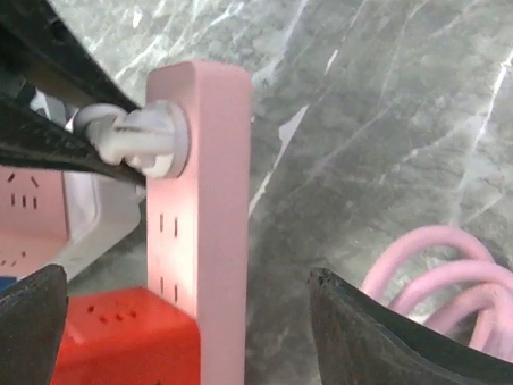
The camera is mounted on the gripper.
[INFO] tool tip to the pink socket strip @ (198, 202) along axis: 1.6 in
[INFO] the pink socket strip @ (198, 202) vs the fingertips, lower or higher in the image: higher
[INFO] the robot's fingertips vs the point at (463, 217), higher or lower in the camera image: lower
